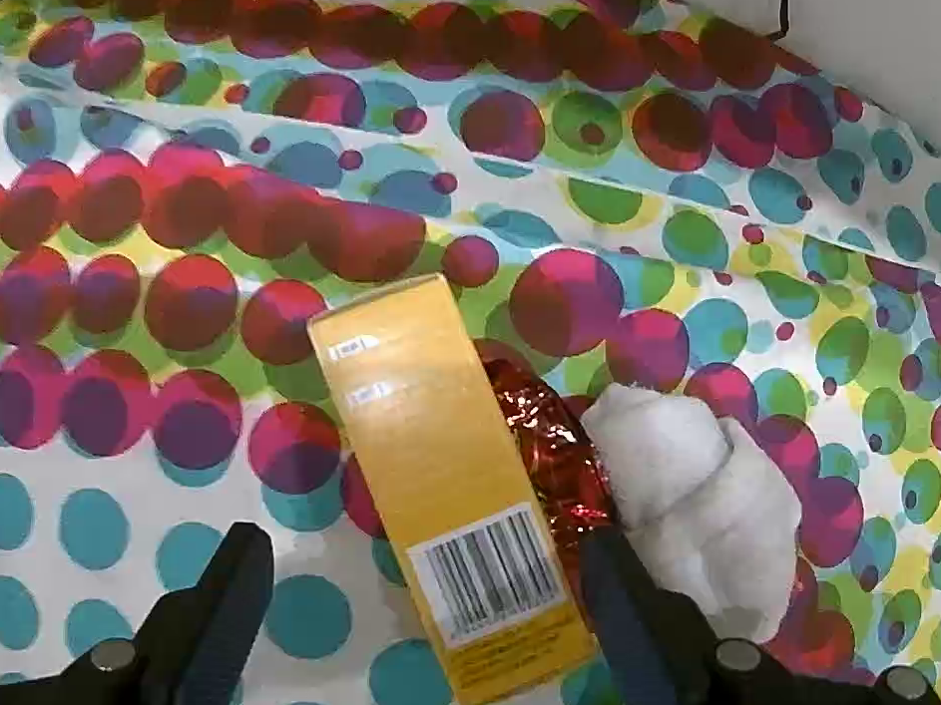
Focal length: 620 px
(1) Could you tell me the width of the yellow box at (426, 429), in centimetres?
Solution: Roughly 2.9 cm
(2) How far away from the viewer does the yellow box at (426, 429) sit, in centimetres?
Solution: Roughly 11.8 cm
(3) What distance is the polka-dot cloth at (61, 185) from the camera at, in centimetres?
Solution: Roughly 17.6 cm
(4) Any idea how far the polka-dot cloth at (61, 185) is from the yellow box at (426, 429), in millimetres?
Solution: Roughly 156 mm
